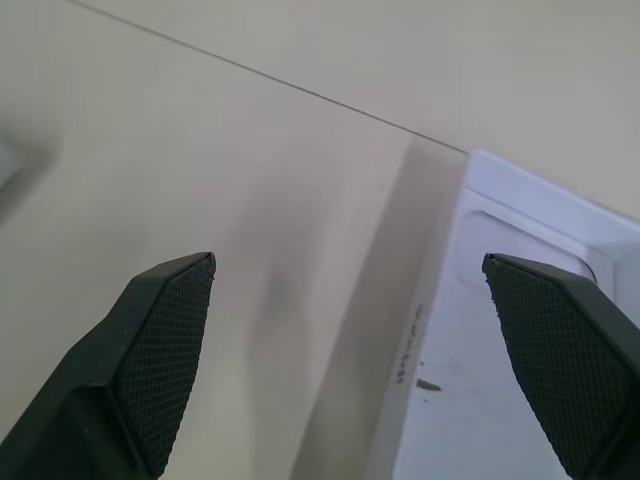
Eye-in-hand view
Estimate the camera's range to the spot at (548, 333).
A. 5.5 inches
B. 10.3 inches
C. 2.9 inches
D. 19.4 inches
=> C.
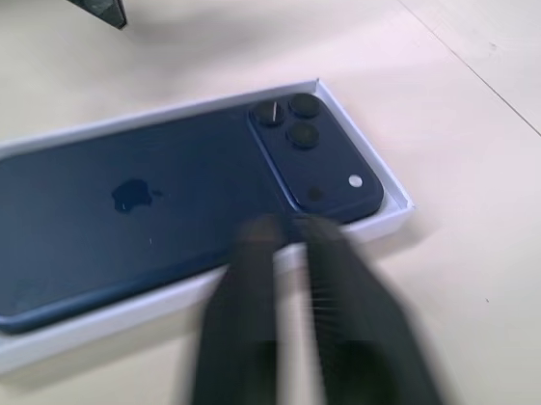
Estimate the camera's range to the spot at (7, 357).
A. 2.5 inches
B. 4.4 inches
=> B.
